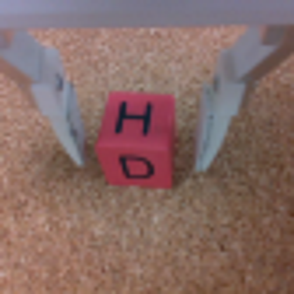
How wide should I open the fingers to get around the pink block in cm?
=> About 3.4 centimetres
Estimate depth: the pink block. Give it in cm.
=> About 16.4 centimetres
